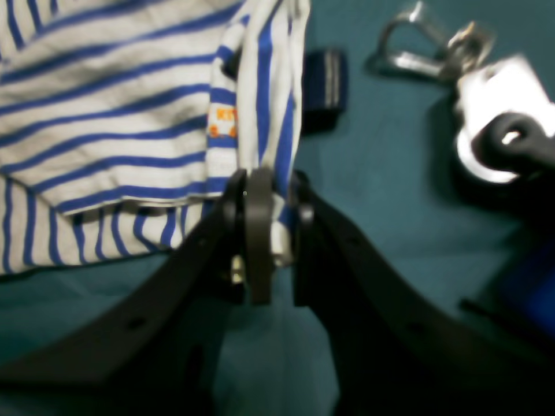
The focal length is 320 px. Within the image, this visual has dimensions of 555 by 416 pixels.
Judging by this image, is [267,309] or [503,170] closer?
[503,170]

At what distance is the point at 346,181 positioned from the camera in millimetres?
156

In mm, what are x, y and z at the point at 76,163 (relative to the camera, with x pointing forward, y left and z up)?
(185, 118, 26)

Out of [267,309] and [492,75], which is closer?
[492,75]

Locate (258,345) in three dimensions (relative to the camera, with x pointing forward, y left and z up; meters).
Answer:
(0.175, 0.011, -0.076)

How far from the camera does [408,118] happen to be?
0.145 metres

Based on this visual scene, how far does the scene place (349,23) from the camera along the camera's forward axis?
14.6cm

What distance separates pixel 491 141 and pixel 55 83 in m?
0.220

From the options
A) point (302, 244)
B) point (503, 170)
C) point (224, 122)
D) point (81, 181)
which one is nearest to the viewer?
point (302, 244)

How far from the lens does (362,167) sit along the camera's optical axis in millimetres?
153

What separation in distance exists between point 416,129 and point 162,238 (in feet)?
0.464

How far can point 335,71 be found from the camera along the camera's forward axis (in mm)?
137

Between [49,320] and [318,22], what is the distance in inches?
9.63

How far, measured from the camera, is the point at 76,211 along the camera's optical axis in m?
0.189

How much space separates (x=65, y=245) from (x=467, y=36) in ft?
0.798

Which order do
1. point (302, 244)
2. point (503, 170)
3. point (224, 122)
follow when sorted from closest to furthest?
point (302, 244) → point (503, 170) → point (224, 122)

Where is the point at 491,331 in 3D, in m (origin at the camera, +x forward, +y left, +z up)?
(0.145, -0.098, -0.057)

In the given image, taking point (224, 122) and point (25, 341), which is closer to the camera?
point (224, 122)

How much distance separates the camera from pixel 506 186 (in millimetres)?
126

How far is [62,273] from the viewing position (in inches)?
8.09

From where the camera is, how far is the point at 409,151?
0.481 ft

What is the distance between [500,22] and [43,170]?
249 mm

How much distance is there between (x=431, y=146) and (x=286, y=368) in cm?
13.5
